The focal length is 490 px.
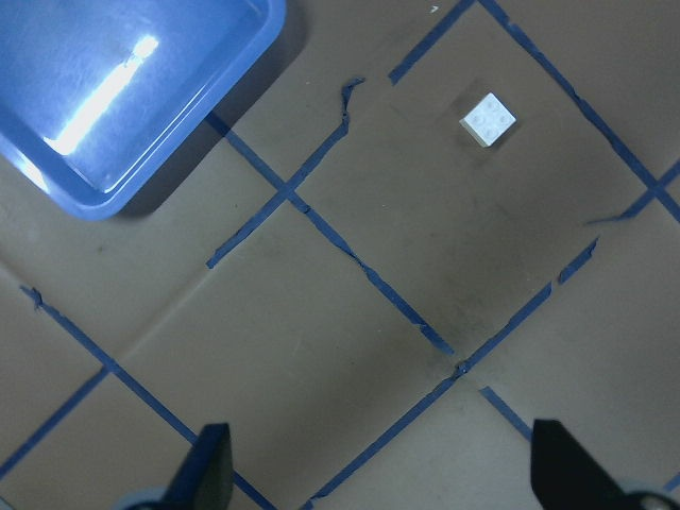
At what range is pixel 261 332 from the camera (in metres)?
0.465

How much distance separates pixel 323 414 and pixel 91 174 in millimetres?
310

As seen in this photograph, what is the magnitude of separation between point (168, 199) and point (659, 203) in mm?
446

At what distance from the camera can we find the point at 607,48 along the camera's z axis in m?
0.424

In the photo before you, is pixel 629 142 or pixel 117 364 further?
pixel 117 364

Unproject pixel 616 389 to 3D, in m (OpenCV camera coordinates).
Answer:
(0.260, 0.132, 0.470)

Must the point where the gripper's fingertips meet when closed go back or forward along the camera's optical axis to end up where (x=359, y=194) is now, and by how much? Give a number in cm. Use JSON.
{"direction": "forward", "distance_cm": 28.6}

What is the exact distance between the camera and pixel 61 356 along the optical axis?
1.547 feet

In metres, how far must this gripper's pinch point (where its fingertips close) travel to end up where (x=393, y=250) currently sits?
0.301

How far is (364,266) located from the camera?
0.455 m

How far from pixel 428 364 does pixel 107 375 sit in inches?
12.18

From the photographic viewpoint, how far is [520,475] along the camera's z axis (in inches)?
19.08

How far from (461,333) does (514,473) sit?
0.155m

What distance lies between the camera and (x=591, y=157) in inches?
17.24

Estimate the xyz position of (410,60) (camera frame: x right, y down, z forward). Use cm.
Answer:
(5.6, -16.7, 42.7)

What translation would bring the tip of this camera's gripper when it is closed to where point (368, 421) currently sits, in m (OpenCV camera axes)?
(0.010, 0.105, 0.318)

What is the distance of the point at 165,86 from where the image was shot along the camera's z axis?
1.417ft

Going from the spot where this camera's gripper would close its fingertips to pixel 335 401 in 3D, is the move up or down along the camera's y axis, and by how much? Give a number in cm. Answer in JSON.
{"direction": "down", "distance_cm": 8.4}

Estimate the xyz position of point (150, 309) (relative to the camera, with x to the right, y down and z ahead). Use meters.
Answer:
(-0.185, 0.055, 0.464)

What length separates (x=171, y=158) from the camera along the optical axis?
442mm

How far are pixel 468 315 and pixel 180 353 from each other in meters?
0.276

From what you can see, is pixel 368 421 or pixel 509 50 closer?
pixel 509 50

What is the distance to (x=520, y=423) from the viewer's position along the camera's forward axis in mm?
476

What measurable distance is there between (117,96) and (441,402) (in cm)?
41.0
